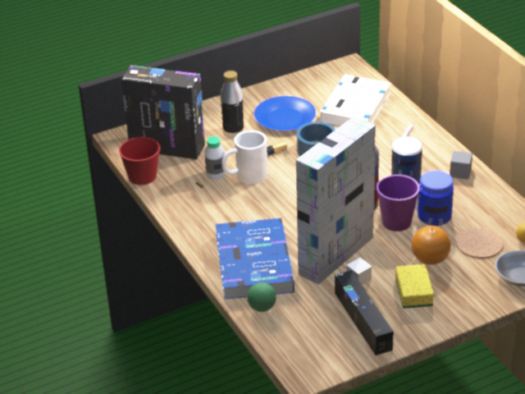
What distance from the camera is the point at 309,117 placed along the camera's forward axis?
10.347 ft

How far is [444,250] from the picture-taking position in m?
2.693

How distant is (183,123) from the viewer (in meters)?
3.002

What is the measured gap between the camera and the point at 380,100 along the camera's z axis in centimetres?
318.3

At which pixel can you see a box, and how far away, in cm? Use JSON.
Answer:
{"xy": [363, 313], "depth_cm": 254.8}

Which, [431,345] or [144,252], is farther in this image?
[144,252]

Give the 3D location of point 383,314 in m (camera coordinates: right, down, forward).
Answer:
(0.238, 0.231, 2.617)

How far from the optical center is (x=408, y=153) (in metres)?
2.840

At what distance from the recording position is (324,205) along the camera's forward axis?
2592mm

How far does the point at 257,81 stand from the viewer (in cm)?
330.3

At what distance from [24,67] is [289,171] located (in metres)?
1.877

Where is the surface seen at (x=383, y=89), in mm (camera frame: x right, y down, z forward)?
(292, -258, 3210)

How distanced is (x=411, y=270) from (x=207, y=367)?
91.0 centimetres

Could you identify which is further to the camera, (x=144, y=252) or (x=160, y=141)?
(x=144, y=252)

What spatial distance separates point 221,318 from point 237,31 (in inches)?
59.73

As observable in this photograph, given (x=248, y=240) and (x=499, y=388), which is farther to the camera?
(x=499, y=388)

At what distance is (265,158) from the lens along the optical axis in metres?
2.957

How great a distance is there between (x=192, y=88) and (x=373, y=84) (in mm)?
515
